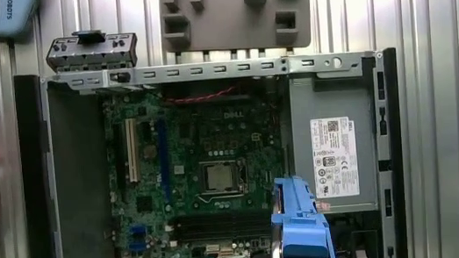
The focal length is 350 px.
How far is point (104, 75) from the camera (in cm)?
32.3
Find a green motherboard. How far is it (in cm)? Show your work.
Location: (193, 165)
Endpoints: (110, 180), (283, 168)
Size in pixels = sqrt((283 - 110)**2 + (180 - 168)**2) = 173 px
Physical size ~ 24.1 cm
Depth = focal length * physical size / size in pixels = 350 * 24.1 / 173 = 48.8 cm
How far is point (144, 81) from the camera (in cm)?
32.3
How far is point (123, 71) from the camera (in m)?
0.324
